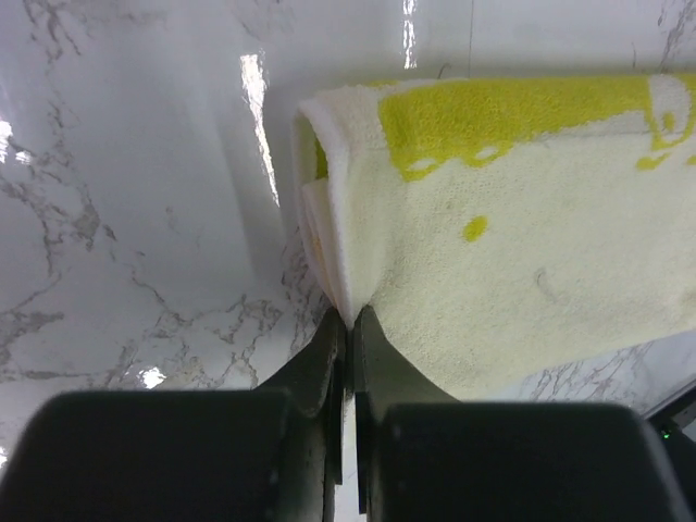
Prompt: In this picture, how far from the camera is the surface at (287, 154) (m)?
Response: 0.114m

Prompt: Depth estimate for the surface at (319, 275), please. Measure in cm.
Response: 13.4cm

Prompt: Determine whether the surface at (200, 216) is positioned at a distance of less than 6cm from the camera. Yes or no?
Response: no

